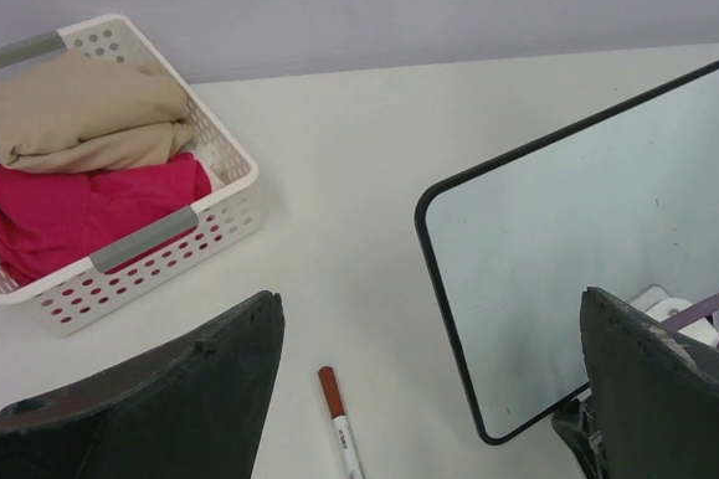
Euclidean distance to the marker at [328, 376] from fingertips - 31 centimetres
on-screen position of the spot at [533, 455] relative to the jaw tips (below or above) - below
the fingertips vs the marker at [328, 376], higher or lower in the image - higher
